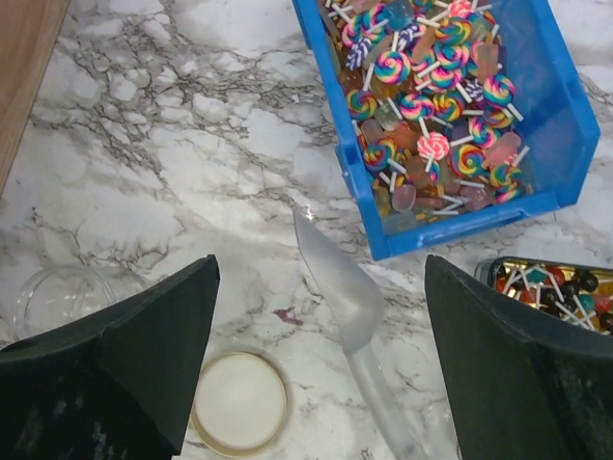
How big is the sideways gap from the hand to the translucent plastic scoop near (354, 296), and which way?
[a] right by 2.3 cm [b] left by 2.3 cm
a
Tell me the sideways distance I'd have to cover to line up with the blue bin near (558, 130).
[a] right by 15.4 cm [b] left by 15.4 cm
a
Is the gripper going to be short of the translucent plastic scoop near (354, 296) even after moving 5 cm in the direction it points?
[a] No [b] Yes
b
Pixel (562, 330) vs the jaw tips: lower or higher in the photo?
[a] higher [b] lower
b
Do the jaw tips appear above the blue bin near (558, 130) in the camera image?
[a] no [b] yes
a
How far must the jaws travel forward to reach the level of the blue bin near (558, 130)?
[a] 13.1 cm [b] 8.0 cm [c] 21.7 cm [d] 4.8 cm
a
